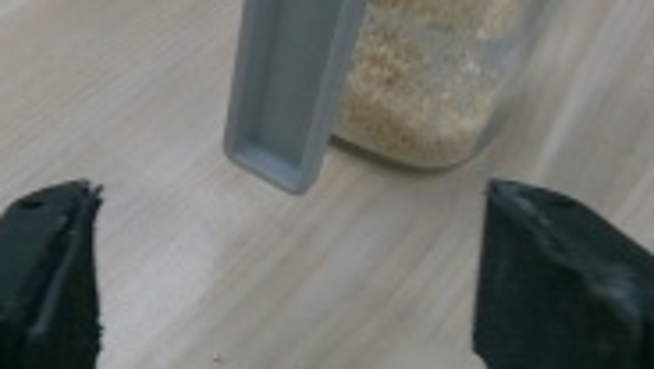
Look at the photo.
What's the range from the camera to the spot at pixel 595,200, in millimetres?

About 214 millimetres

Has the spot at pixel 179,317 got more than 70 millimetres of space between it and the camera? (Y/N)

Y

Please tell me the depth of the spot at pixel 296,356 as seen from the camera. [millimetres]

About 169 millimetres

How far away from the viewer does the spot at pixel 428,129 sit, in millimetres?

About 195 millimetres

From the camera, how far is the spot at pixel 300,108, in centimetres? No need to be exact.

About 16 centimetres

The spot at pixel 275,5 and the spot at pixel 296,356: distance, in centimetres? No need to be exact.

About 8 centimetres

